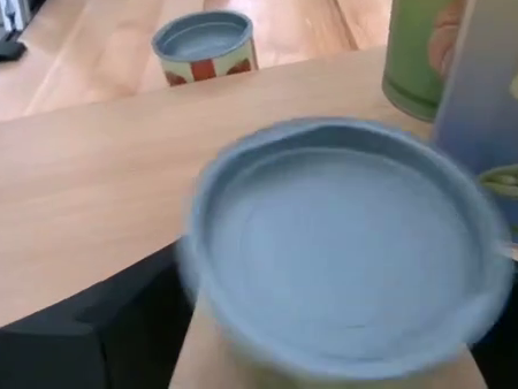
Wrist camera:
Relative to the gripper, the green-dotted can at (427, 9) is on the right.
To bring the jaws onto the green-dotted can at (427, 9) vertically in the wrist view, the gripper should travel sixty-nine millimetres up.
